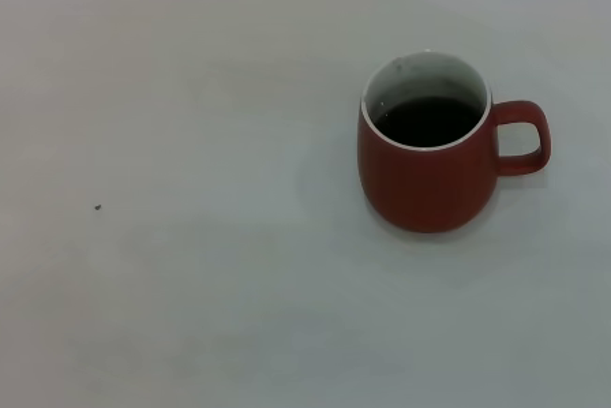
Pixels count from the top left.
**will need to grip the cup near <427, 188>, how wide is it**
Somewhere near 100 mm.

**Report the depth value at the cup near <427, 188>.**
515 mm or so.

**How far back from the lens is the coffee near <427, 120>?**
About 566 mm from the camera.

